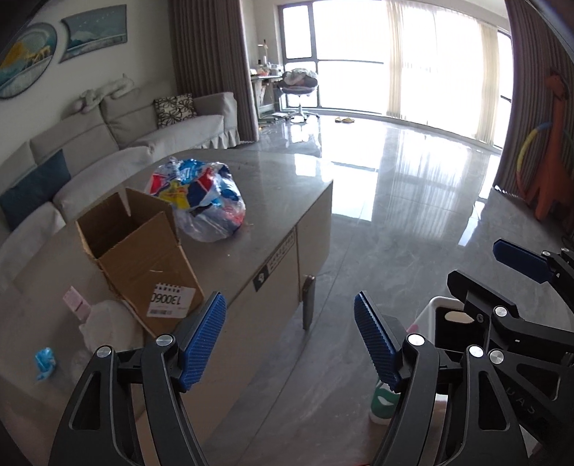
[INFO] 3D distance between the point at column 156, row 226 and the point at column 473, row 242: 123.0 centimetres
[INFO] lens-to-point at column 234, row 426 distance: 40.4 centimetres
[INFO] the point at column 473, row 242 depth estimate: 83.2 centimetres
